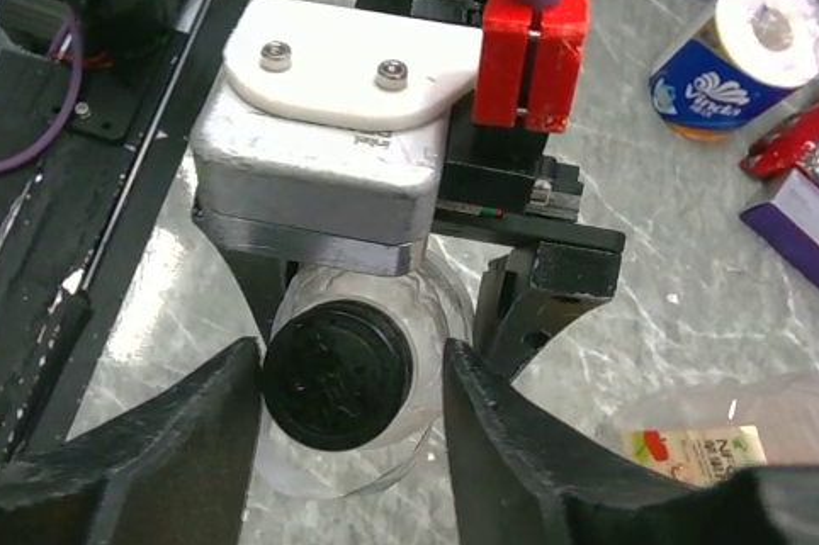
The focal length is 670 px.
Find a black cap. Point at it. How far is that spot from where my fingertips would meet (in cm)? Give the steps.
Where the fingertips would meet: pixel (348, 356), depth ~ 14.9 cm
Black cap: pixel (338, 360), depth ~ 13.6 cm
Ahead = object depth - fingertip depth = 13.6 - 14.9 = -1.3 cm
Right of the fingertips ~ -0.2 cm
Down from the fingertips ~ -0.1 cm
Distance = sqrt(ahead**2 + right**2 + down**2) = sqrt((-1.3)**2 + (-0.2)**2 + (-0.1)**2) = 1.3 cm
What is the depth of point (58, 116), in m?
0.505
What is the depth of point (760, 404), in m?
0.381
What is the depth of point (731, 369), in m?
0.572
